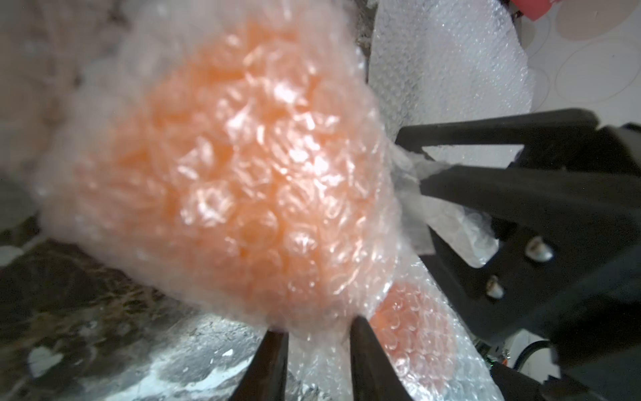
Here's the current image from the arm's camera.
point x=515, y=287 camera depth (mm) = 74
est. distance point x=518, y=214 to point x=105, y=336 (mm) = 160
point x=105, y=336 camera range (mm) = 95
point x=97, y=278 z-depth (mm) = 93
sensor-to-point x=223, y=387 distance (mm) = 123
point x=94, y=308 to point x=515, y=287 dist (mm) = 160
